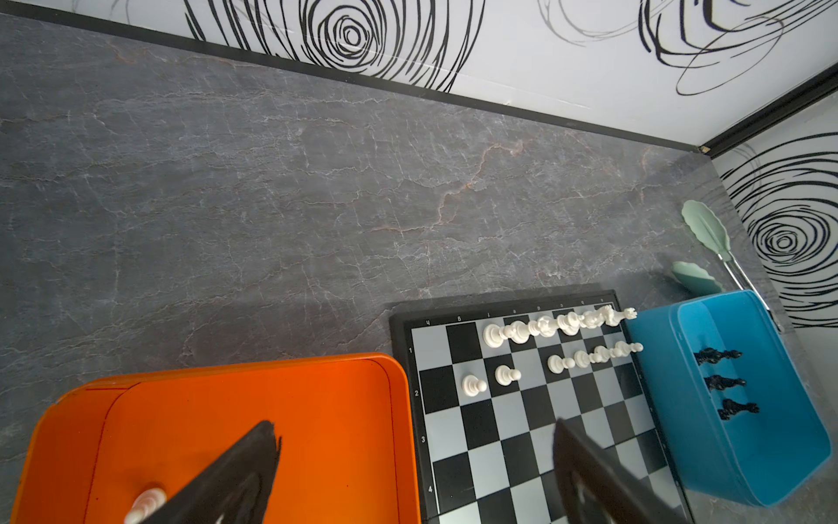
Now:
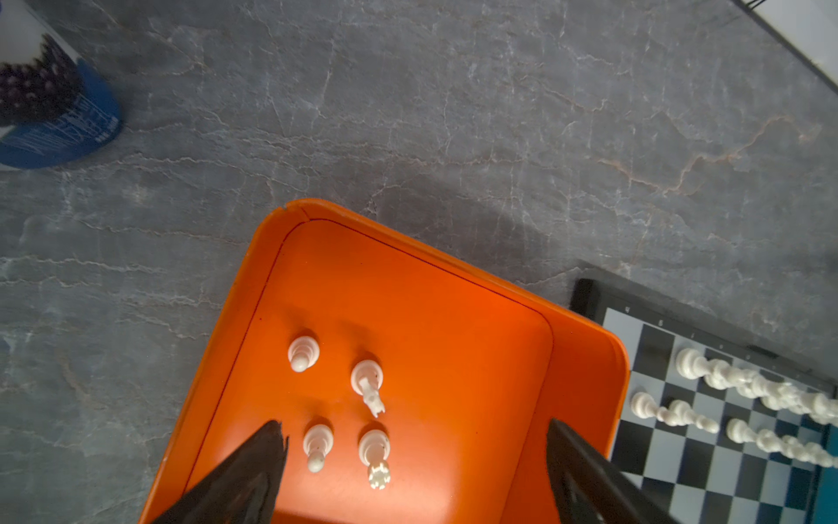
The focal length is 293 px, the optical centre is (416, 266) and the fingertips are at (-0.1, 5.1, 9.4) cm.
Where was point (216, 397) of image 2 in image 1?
out of view
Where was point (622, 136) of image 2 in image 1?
[382, 207]
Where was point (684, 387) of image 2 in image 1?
[500, 354]
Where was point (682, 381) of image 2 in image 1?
[495, 351]
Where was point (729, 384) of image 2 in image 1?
[530, 334]
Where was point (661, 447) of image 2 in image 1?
[504, 409]
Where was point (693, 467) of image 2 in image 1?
[536, 410]
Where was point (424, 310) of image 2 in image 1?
[259, 408]
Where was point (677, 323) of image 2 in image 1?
[473, 312]
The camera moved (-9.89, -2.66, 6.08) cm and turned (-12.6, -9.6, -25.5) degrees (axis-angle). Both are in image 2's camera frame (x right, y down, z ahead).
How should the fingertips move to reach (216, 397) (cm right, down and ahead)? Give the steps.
Match in image 1: out of view, so can't triangulate
Depth by eye ~ 14.1 cm
Right of the camera ~ -9.6 cm
Down from the camera ~ 5.9 cm
Offset = (right, down, depth) - fingertips = (-9.6, 5.9, 14.1) - (-0.1, 5.1, 9.4) = (-9.5, 0.8, 4.7) cm
Would closing now pinch that exact spot? no
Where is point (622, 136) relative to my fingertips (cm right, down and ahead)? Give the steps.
Match in image 1: (382, 207)
Lens distortion: small
With the camera's turn undone = (382, 207) rotated by (12.6, 9.6, 25.5) degrees = (475, 139)
Parallax in x = 475 - 622 = -147 px
Pixels from centre = 475 - 416 = 59 px
Depth = (focal length * move right - pixels from centre * move ahead) / parallax = (293 * (-9.89) - 59 * 6.08) / (-147) = (-2897.77 - 358.72) / (-147) = -3256.49 / (-147) = 22.2 cm
Right of the camera ~ 15.6 cm
Down from the camera ~ -9.2 cm
Offset = (right, down, depth) - fingertips = (15.6, -9.2, 22.2) - (-0.1, 5.1, 9.4) = (15.7, -14.3, 12.8) cm
Would closing now pinch that exact spot? no
